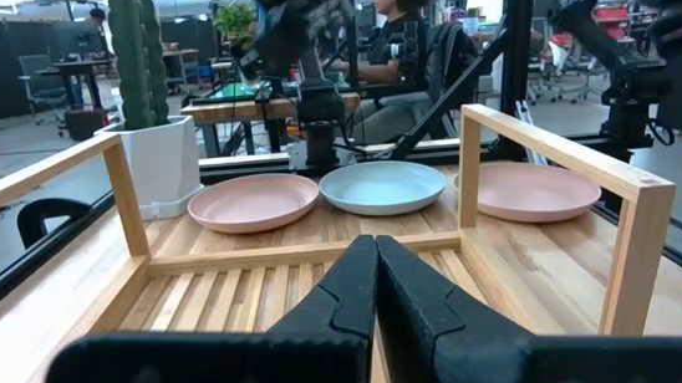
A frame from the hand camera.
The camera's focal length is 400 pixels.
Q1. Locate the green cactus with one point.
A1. x=153, y=105

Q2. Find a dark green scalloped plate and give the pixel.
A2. I can't see the dark green scalloped plate here.

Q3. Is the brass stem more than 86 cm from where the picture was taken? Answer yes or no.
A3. I don't see any brass stem in this image.

